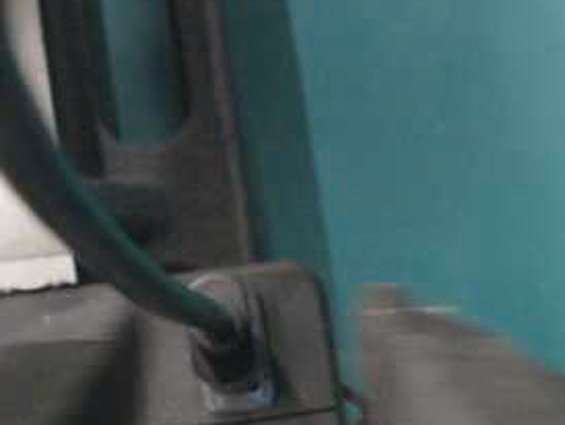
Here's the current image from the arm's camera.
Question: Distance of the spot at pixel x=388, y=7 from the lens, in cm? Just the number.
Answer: 26.4

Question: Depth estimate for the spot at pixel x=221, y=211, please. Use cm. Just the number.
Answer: 23.9

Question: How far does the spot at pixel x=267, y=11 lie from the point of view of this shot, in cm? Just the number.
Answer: 26.1

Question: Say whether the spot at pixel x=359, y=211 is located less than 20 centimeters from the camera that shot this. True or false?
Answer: False

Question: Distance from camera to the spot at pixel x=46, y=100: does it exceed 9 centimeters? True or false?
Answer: True

